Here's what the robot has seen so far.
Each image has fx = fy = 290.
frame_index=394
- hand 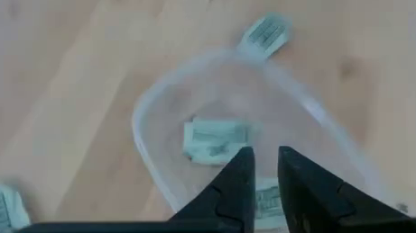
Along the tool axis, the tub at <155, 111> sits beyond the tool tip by nine centimetres.
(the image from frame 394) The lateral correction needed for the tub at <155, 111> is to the left.
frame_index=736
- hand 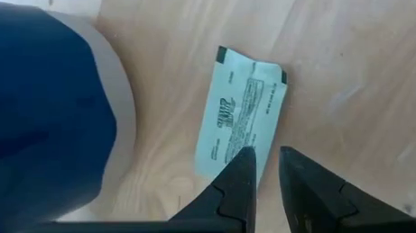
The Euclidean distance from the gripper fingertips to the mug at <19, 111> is eight centimetres.
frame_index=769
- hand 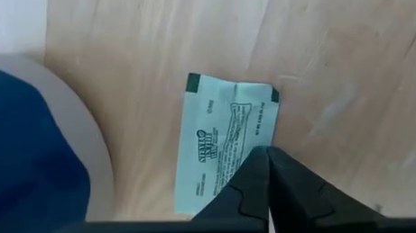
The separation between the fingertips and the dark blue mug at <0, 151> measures eight centimetres.
